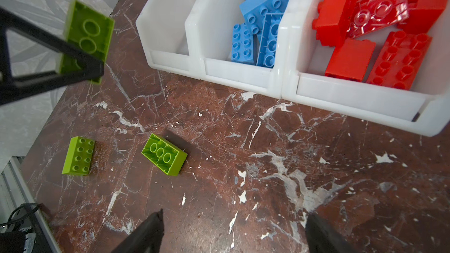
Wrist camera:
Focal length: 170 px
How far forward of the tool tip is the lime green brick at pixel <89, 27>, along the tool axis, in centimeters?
Still 12.7 cm.
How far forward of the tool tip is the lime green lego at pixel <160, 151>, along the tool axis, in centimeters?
Still 14.0 cm.
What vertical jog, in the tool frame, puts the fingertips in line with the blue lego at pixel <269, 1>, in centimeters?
The up/down move of the end effector in its own frame that lines it up with the blue lego at pixel <269, 1> is 11.9 cm up.
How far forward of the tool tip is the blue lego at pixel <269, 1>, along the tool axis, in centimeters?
Still 17.2 cm.
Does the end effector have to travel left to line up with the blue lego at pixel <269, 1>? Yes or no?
No
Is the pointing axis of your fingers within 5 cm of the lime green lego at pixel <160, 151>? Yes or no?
No
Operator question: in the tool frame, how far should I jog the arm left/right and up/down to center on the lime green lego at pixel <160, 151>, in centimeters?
You'd move 9.9 cm to the left and 5.5 cm down.
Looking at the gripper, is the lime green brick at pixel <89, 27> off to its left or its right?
Confirmed: left.
